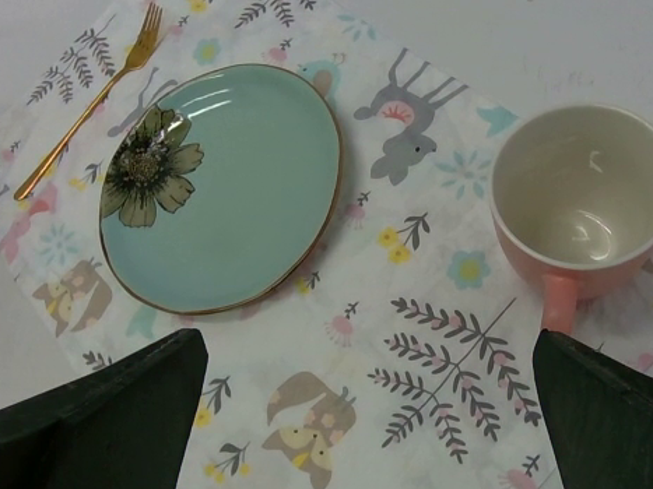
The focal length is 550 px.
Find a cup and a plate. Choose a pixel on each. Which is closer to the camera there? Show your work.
Cup: at (586, 178), depth ≈ 30.1 cm
Plate: at (223, 180), depth ≈ 41.5 cm
Compare the depths: 30.1 < 41.5
Closer: cup
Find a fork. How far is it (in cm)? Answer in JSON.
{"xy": [148, 35], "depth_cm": 49.5}
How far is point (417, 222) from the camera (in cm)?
36.6
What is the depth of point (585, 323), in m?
0.317
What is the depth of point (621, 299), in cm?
31.5
